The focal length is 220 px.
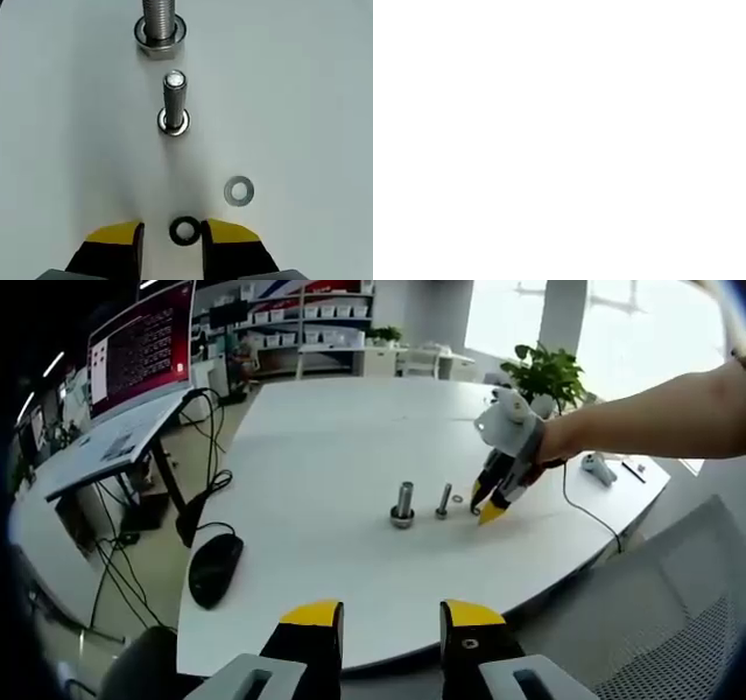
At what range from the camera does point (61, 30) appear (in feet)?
0.512

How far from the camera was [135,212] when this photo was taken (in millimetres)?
131

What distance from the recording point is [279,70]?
16.0cm

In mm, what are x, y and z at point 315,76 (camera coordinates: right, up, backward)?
(115, 52, -162)

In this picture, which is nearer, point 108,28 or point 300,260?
point 300,260

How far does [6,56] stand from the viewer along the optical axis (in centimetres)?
14.7

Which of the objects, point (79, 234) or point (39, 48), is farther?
point (39, 48)

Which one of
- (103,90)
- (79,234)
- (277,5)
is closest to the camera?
(79,234)

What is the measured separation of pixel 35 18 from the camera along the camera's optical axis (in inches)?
6.24

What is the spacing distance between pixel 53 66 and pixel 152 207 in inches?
5.33

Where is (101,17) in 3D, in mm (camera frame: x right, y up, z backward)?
(-73, 108, -161)

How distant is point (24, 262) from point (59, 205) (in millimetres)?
63

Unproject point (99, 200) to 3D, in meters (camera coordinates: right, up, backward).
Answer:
(-0.055, -0.040, -0.131)

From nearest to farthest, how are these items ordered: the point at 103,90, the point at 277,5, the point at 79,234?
the point at 79,234
the point at 103,90
the point at 277,5

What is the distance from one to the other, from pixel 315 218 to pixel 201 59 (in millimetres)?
149

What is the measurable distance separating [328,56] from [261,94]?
0.317ft

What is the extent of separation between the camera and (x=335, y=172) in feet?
0.478

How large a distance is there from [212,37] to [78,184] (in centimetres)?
14.9

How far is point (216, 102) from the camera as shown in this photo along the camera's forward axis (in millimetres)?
150

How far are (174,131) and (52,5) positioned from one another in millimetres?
186

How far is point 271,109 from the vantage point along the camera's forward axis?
152 millimetres

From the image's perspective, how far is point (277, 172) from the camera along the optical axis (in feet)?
0.468
